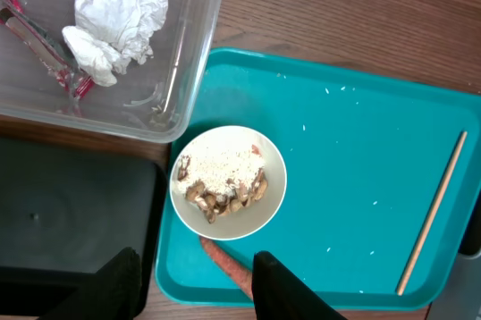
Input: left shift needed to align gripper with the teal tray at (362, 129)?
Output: nope
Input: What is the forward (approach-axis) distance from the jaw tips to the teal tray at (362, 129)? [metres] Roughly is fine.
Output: The teal tray at (362, 129) is 0.26 m ahead.
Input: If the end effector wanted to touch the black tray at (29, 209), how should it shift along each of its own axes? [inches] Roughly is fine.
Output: Move the gripper 7 in to the left, 4 in down and 7 in forward.
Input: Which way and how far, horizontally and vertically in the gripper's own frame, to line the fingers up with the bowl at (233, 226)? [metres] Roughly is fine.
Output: The sideways and vertical offset from the gripper's axis to the bowl at (233, 226) is 0.04 m to the right and 0.13 m down.
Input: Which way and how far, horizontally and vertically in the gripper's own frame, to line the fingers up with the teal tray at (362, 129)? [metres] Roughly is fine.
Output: The sideways and vertical offset from the gripper's axis to the teal tray at (362, 129) is 0.20 m to the right and 0.05 m down.
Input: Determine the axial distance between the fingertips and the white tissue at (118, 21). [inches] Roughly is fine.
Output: Around 8 in to go.
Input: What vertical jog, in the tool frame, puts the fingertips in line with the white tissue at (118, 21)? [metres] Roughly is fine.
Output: Shift 0.07 m up.
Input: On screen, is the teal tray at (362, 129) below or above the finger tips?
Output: In the image, the teal tray at (362, 129) is above the finger tips.
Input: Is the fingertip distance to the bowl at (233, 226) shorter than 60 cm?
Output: yep
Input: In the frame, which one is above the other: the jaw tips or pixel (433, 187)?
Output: In the frame, pixel (433, 187) is above the jaw tips.
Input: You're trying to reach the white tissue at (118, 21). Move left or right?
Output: Left, I think.
